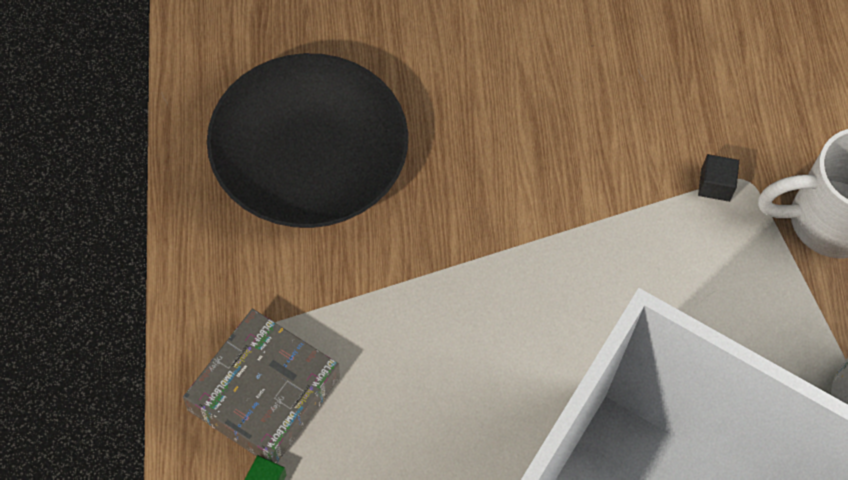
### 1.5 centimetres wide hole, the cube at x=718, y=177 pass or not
no

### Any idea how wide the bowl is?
15.3 centimetres, roughly.

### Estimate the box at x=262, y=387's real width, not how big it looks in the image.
Close to 8.0 centimetres.

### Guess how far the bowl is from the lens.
That's 111.8 centimetres.

